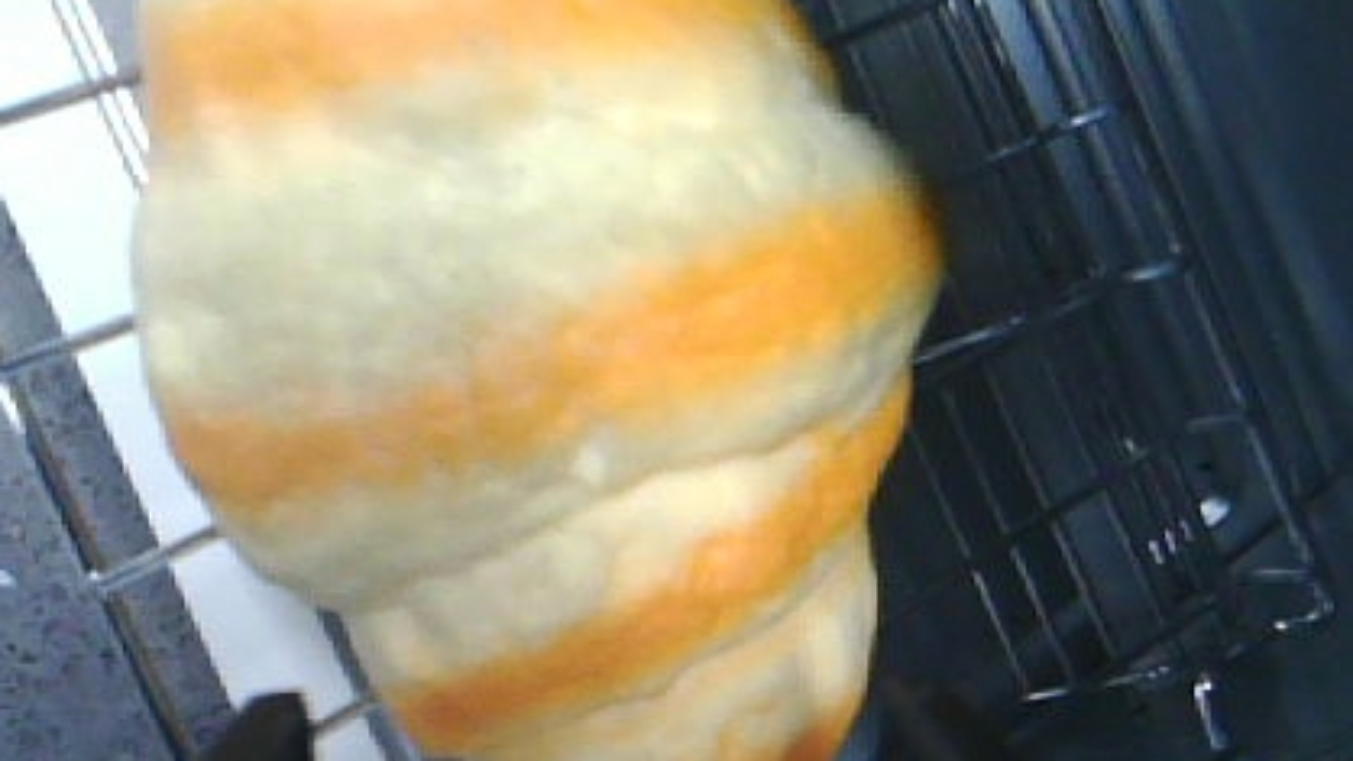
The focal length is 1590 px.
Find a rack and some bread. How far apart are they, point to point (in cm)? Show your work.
Rack: pixel (1085, 522), depth: about 33.3 cm
Bread: pixel (532, 263), depth: about 14.0 cm
Offset across the image: about 11.4 cm
Depth offset = 33.3 - 14.0 = 19.3 cm
Distance = sqrt(offset across the image^2 + depth offset^2) = sqrt(11.4^2 + 19.3^2) = 22.4 cm
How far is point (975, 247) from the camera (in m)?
0.33
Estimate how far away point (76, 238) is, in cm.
20.1
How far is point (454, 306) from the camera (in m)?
0.14
